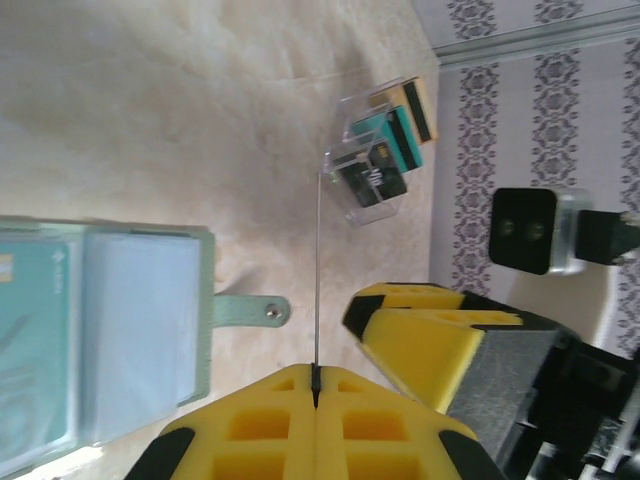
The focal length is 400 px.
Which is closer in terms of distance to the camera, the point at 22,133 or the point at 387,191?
the point at 22,133

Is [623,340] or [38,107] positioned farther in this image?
[623,340]

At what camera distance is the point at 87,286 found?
0.580 feet

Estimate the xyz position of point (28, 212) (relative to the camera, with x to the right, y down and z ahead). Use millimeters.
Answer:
(-119, -13, 162)

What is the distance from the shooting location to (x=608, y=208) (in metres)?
0.652

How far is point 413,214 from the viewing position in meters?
0.649

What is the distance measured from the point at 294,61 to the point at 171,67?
0.137m

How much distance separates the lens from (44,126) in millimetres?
166

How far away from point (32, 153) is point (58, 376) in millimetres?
95

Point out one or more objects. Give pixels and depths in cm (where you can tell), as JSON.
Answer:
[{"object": "desk", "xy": [200, 120], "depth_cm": 24.2}, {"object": "clear tiered stand", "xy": [365, 209]}, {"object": "patterned wall", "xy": [520, 111], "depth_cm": 73.4}]

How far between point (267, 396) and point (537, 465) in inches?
5.40

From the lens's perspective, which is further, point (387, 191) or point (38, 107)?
point (387, 191)

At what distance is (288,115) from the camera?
0.326 m

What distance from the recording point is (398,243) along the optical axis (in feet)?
1.938

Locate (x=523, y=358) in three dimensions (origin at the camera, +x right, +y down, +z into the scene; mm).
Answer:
(77, 42, 144)

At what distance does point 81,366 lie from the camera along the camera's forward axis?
0.573ft

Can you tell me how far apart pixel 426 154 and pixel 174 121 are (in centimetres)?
57.5

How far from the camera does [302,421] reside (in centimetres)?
6.6
